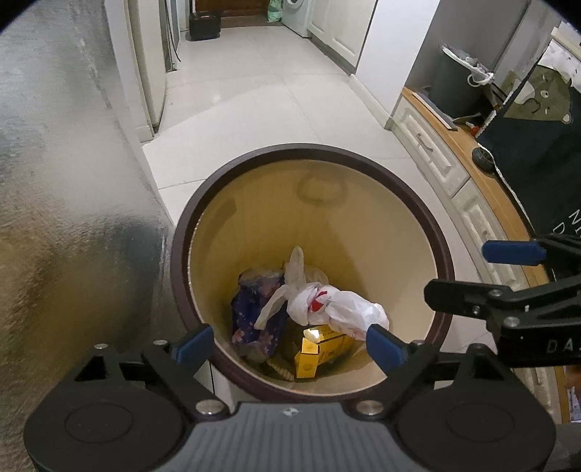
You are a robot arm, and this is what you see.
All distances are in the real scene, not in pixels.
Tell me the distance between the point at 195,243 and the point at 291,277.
About 150 millimeters apart.
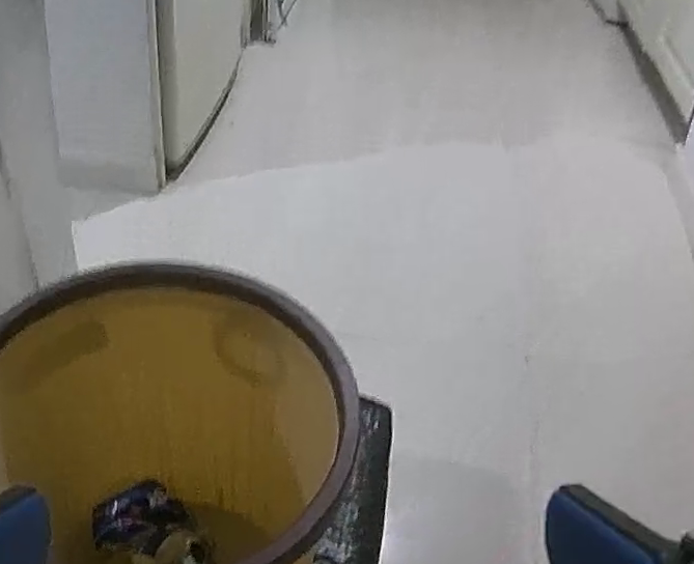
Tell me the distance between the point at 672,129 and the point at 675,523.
About 1144 millimeters apart.
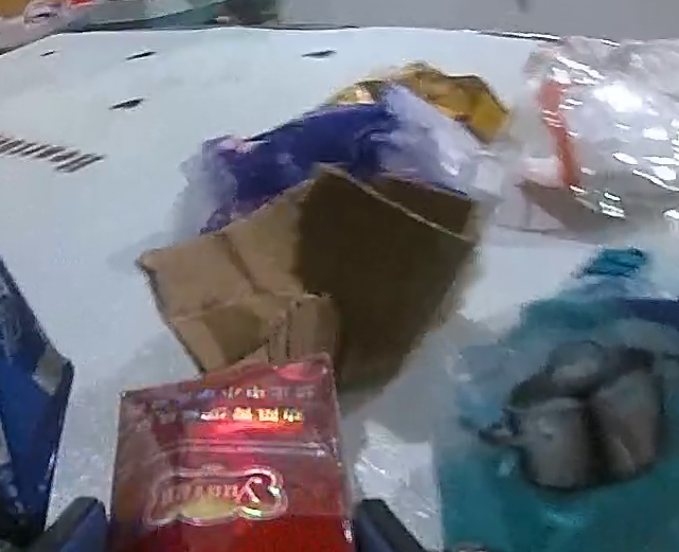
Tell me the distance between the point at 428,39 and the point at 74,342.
About 473 millimeters apart.
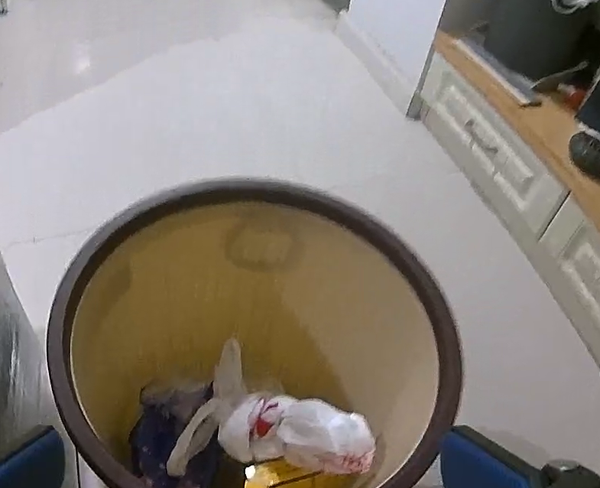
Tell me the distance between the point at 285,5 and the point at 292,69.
About 417 millimeters apart.
